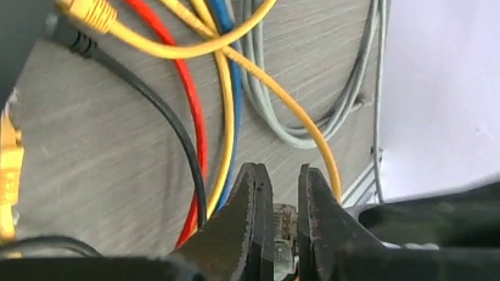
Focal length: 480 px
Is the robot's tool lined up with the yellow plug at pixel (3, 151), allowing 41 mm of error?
No
